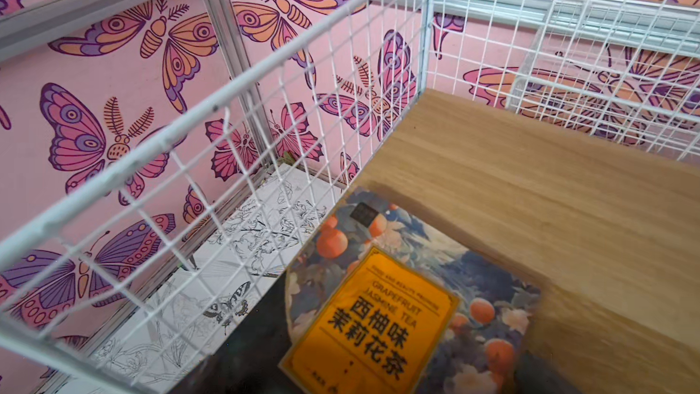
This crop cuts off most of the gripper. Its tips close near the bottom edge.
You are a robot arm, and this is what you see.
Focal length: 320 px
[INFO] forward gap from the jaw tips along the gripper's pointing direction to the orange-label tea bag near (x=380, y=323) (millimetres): 14
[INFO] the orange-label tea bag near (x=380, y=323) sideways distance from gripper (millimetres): right: 3
